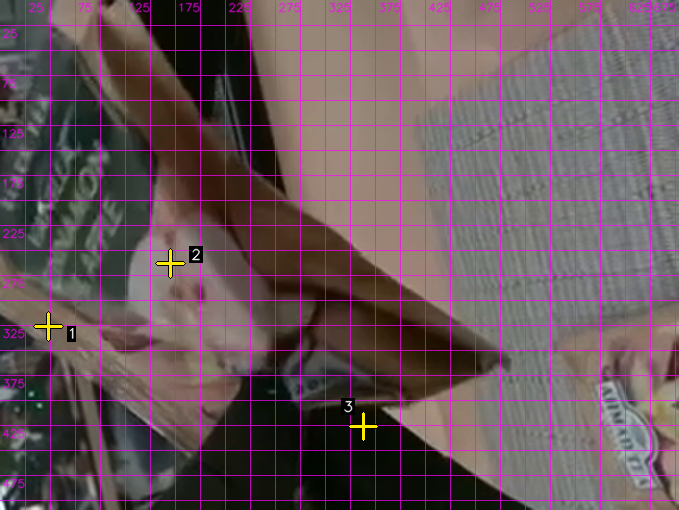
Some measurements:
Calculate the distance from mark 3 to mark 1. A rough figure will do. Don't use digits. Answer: Fifty-four millimetres.
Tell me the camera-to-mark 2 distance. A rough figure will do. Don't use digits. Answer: Ninety-four millimetres.
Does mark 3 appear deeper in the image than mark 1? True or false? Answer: False.
